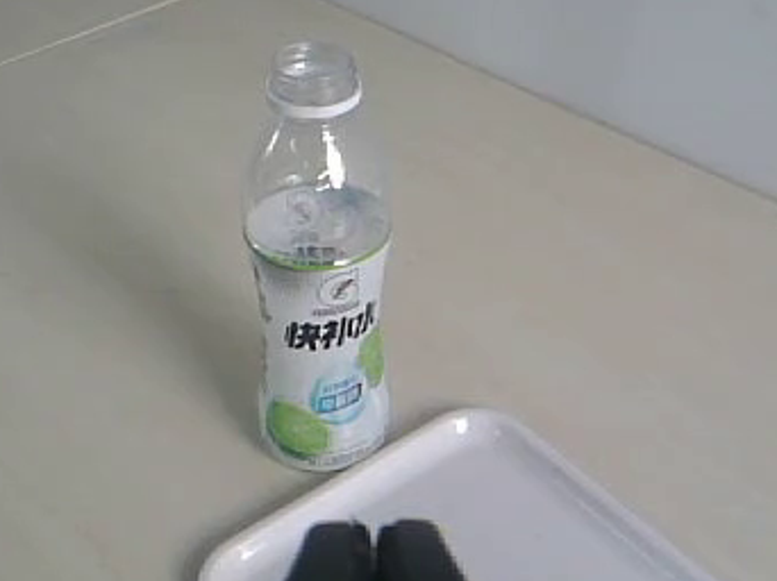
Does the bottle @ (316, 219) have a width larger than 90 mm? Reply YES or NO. NO.
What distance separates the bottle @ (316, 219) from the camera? 449 mm.
